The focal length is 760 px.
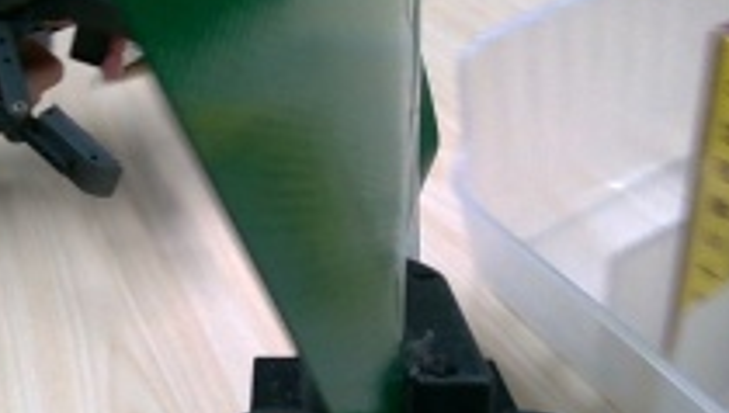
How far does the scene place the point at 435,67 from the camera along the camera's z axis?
44.4 cm

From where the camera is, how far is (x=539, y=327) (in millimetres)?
278

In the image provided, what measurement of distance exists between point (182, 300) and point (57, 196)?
12.7cm

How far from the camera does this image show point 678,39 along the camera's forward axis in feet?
1.045

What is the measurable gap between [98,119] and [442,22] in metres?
0.222

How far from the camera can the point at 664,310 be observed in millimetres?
245

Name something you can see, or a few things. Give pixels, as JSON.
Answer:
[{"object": "green pouch", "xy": [303, 102]}]

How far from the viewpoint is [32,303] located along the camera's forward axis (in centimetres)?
33.9

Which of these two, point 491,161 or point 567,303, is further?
point 491,161

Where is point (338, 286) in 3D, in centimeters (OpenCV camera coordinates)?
(-0.2, 0.7, 6.1)

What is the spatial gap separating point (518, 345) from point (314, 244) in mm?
238

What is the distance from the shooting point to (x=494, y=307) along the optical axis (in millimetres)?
298

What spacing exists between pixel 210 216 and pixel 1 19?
0.421 feet

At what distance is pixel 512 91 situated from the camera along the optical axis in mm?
292

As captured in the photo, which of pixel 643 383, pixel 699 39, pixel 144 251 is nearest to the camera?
pixel 643 383

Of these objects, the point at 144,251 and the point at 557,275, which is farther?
the point at 144,251

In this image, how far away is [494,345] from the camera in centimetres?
28.3

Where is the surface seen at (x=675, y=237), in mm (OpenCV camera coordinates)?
(93, 10, 237)
